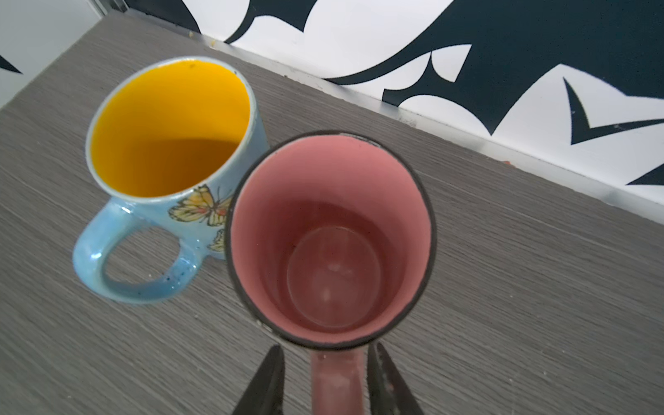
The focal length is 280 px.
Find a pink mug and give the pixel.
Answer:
[330, 238]

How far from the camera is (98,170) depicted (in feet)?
0.429

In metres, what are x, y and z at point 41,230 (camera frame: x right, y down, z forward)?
(-0.259, 0.019, 0.242)

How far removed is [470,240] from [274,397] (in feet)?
0.678

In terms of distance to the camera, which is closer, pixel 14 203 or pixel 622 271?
pixel 622 271

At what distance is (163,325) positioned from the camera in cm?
21.2

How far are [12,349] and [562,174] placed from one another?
48.3cm

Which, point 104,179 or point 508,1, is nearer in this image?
point 104,179

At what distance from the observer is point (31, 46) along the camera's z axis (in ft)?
1.126

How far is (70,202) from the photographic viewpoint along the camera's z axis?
0.252 meters

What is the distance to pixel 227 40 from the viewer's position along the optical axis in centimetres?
35.4

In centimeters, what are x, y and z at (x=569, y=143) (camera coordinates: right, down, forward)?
(21.7, -5.6, 25.7)

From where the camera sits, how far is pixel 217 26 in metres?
0.342

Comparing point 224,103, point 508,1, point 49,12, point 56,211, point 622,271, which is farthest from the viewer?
point 49,12

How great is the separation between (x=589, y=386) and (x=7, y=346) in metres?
0.421

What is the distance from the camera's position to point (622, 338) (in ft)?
0.677

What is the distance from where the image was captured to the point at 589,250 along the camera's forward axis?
230mm

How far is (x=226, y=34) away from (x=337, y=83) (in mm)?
159
